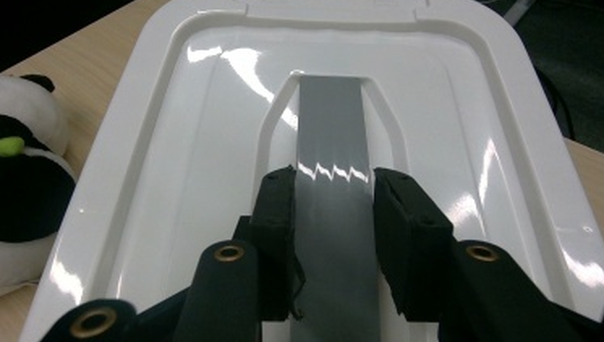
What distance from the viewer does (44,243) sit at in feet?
0.898

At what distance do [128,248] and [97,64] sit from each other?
41.6 cm

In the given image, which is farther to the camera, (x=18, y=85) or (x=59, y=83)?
(x=59, y=83)

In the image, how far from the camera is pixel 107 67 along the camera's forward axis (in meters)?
0.468

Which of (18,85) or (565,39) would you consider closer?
(18,85)

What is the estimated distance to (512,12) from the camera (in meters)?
1.599

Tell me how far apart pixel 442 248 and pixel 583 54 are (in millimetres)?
1919

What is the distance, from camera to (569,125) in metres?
1.261

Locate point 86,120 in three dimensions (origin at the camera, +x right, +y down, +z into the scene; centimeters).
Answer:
(-25.3, -5.9, 41.3)

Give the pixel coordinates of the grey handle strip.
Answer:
[331, 133]

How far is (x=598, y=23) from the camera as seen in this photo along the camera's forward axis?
5.352 ft

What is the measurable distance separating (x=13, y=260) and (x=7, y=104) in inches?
5.41

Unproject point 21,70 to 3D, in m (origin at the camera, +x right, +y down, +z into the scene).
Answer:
(-0.370, -0.133, 0.464)

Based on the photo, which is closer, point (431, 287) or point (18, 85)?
point (431, 287)

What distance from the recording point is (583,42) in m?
1.544

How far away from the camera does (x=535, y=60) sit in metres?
1.470

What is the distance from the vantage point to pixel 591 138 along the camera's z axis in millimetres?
1228

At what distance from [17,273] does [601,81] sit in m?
1.865
